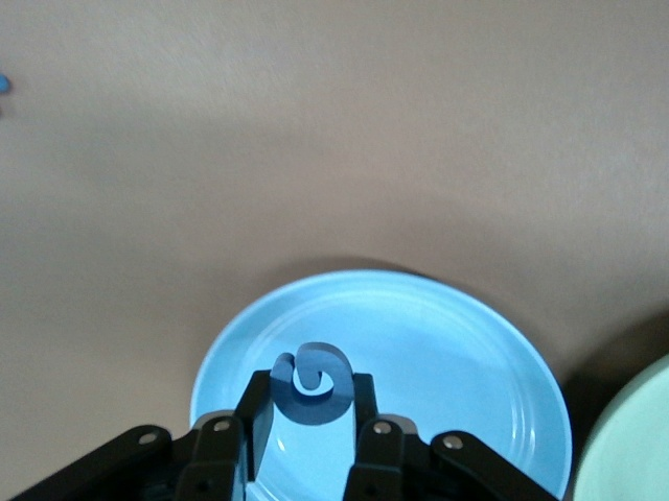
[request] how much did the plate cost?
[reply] i can't tell what the plate cost from a photo.
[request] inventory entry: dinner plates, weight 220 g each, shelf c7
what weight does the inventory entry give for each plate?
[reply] the entry lists each plate at 220 g.
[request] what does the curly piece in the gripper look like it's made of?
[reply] it looks like it's made of foam, though it could be a soft plastic.
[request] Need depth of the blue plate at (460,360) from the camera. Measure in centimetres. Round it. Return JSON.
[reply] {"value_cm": 21}
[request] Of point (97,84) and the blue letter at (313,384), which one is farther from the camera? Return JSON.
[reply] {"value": "point (97,84)"}
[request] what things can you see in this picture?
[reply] there's a blue plate, a curly blue piece held by a black gripper, part of a pale green dish, and a bit of something blue at the left edge, all over a plain greyish surface.
